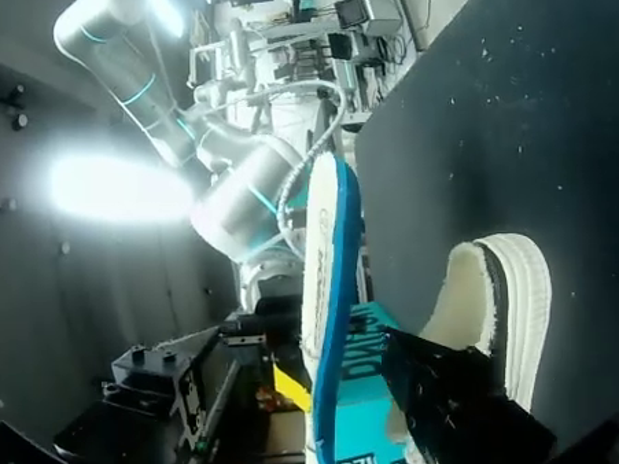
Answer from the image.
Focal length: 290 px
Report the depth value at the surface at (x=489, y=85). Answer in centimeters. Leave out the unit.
16.3

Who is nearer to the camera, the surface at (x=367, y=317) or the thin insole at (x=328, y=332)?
thin insole at (x=328, y=332)

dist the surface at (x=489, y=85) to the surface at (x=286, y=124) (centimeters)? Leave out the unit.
408.6

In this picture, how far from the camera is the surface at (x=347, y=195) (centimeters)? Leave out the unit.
9.8

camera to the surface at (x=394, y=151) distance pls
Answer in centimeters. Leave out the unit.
41.1

